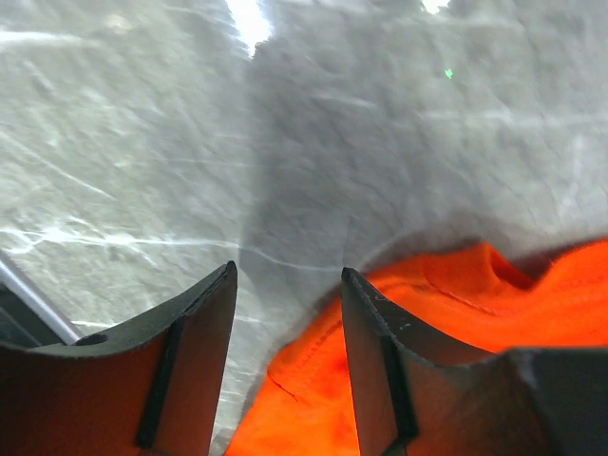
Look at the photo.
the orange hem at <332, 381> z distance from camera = 17.5 cm
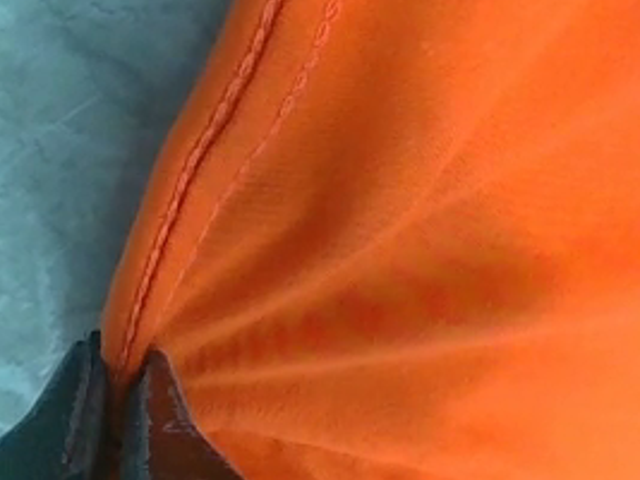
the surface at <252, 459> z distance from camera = 17.1 cm
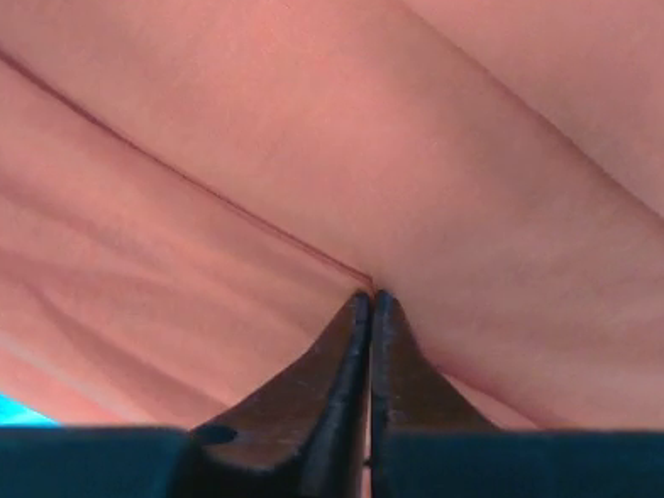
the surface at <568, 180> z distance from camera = 12.8 cm
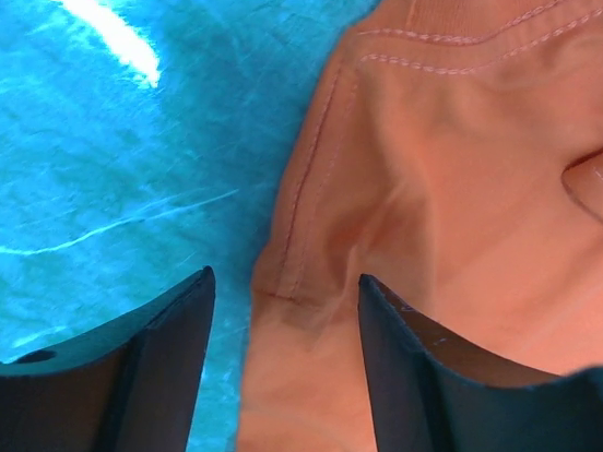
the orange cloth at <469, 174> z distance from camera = 16.3 cm
